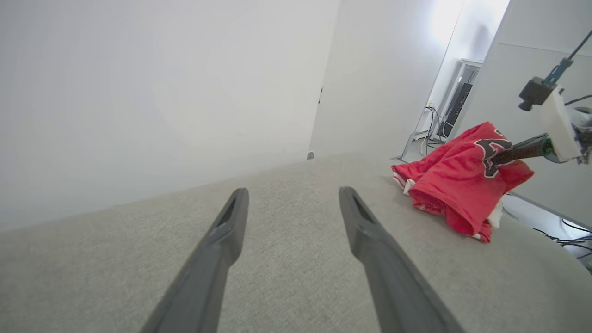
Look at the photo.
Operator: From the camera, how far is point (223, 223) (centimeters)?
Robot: 8.5
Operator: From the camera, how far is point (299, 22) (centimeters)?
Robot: 51.0
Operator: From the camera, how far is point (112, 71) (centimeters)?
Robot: 32.9
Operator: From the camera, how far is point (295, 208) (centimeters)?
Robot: 30.9
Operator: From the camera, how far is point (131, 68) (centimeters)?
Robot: 34.3
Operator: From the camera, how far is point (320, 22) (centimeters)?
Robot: 55.1
